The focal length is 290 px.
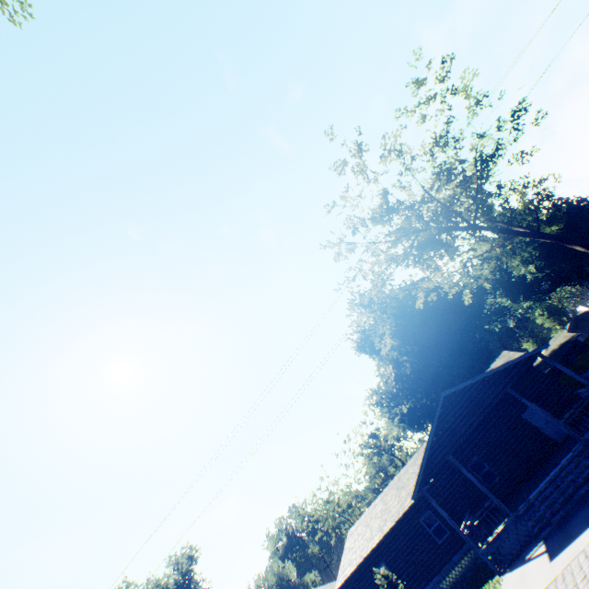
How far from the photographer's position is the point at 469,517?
710 inches

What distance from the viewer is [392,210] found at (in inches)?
720

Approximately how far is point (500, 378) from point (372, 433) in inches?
2012

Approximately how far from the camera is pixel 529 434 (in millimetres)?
18812

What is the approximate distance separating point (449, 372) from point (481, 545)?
23172 mm

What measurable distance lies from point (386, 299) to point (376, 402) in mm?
16063

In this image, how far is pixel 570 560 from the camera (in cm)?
1005

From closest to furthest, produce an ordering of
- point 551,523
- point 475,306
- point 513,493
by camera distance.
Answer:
1. point 551,523
2. point 513,493
3. point 475,306

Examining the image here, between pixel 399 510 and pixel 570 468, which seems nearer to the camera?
pixel 570 468

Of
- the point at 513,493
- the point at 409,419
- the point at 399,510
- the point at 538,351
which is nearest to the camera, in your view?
the point at 538,351

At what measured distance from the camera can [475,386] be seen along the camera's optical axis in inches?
672

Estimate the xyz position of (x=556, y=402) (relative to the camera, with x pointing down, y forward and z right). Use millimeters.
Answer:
(6839, 18625, 16559)

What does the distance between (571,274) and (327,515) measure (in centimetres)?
6781

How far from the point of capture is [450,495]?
786 inches

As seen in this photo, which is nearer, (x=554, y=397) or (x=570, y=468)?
(x=570, y=468)

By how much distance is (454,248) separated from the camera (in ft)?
79.4

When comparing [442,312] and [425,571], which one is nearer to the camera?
[425,571]

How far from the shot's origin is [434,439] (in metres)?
17.3

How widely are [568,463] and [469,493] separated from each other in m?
7.51

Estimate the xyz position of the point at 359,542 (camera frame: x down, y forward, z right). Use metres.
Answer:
(19.30, 22.92, 5.05)

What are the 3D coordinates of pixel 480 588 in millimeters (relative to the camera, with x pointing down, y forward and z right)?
(14797, 14820, 9378)

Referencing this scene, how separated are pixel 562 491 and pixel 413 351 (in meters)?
24.8

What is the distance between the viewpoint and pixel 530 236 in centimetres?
1761
